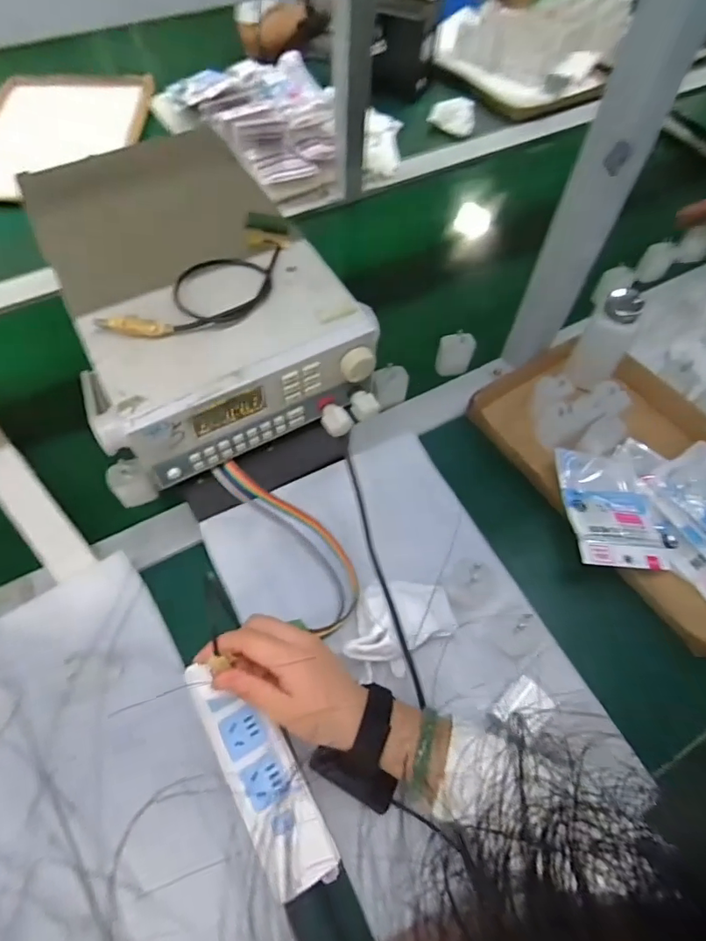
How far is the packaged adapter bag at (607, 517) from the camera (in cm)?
55.7
